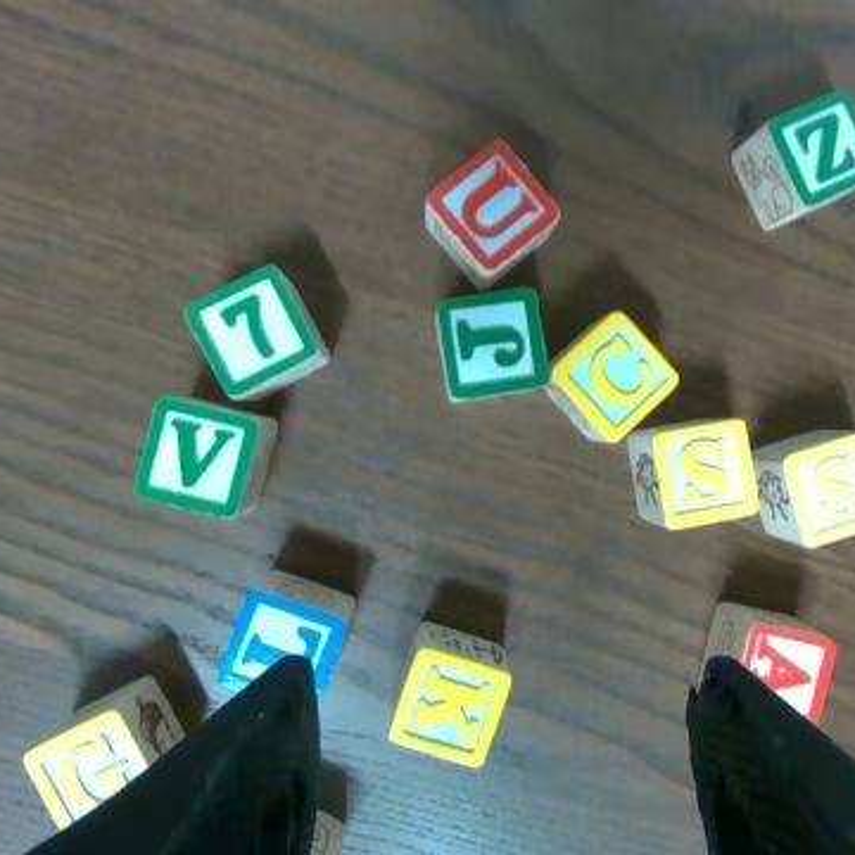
If you traced a finger across the picture starting from its left side, would it hit the red-faced cube at (490,212) after the yellow cube at (692,459)?
no
If you extend the line from the red-faced cube at (490,212) through the yellow cube at (692,459) beyond the yellow cube at (692,459), does it keep heading left or right horizontally?
right
